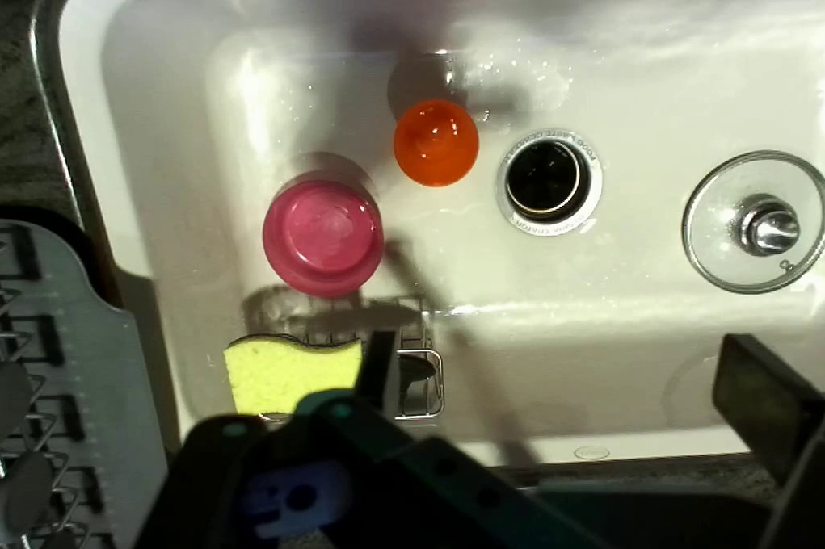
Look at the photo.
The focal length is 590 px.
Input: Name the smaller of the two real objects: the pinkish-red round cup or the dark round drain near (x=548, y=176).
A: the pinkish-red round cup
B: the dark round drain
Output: B: the dark round drain
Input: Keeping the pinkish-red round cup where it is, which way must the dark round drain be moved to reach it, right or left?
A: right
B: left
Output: B: left
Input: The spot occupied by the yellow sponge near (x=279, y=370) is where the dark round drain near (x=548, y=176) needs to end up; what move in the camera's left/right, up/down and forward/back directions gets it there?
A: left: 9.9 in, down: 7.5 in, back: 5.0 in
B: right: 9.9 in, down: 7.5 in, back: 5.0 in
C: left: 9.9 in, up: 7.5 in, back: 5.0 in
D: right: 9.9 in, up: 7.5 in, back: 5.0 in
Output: A: left: 9.9 in, down: 7.5 in, back: 5.0 in
